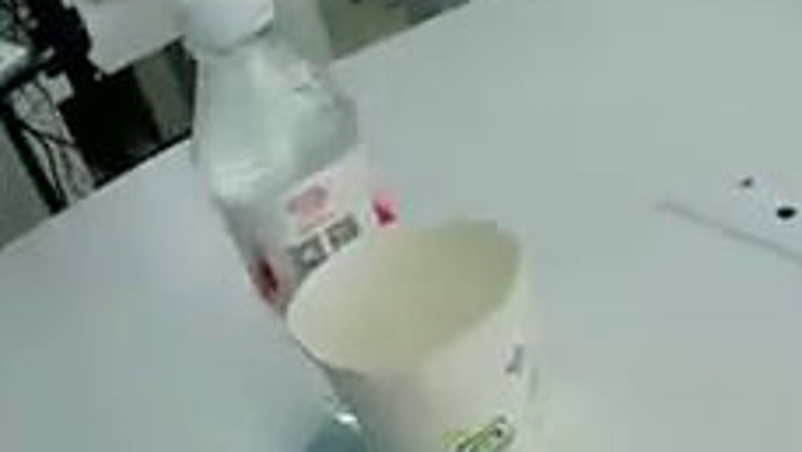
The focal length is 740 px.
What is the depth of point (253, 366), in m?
0.356
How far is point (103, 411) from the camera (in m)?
0.358
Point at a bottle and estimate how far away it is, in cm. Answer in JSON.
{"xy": [281, 159], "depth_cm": 23.2}
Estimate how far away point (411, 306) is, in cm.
22.8
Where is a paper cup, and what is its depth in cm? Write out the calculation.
Position in the image: (411, 317)
Endpoints: (332, 380), (534, 363)
Apparent size = √((534 - 332)² + (380 - 363)²) = 203 px
Physical size ≈ 6.1 cm
Depth = focal length × physical size / apparent size = 740 × 6.1 / 203 = 22.2 cm
